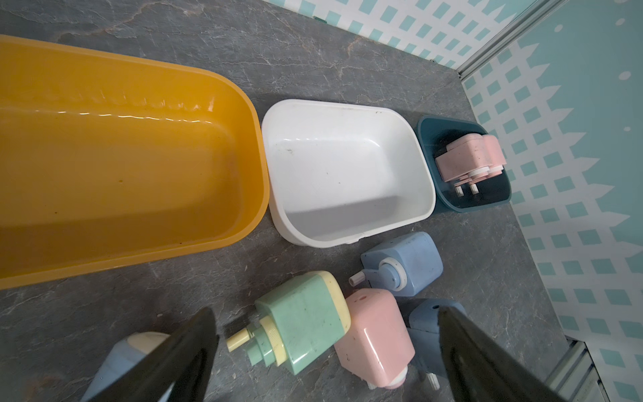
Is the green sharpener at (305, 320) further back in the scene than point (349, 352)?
nope
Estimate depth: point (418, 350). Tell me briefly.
Depth: 27.5cm.
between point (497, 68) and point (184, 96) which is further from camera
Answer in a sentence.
That would be point (497, 68).
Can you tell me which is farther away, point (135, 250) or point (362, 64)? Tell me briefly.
Point (362, 64), I'd say.
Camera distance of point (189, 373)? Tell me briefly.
8.3cm.
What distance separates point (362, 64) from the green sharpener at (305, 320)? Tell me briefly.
Around 44.9cm.
